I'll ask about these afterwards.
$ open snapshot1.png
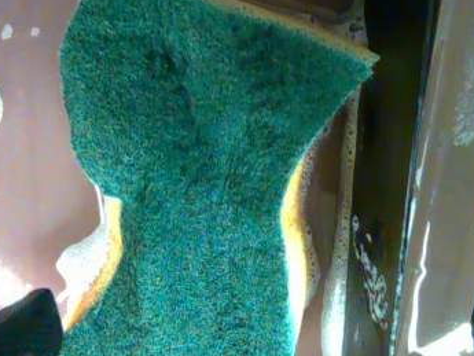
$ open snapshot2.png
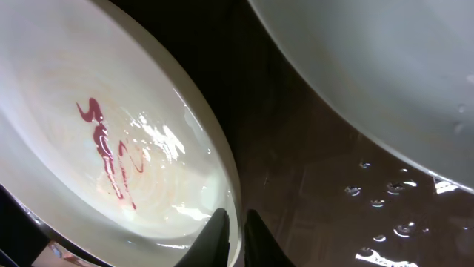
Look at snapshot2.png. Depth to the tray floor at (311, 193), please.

104 millimeters

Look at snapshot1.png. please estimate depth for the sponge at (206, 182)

108 millimeters

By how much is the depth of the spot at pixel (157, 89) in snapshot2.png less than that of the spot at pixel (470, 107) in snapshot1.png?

28 millimeters

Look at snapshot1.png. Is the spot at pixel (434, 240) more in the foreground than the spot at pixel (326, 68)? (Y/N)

N

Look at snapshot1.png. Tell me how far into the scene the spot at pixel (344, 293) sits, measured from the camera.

143 millimeters

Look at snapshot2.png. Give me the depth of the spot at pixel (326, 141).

89 millimeters

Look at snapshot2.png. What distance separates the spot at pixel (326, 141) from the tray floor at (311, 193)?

28 millimeters

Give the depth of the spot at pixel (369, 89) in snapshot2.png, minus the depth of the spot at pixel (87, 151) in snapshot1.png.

-35 millimeters

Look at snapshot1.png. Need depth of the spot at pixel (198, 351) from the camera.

124 millimeters

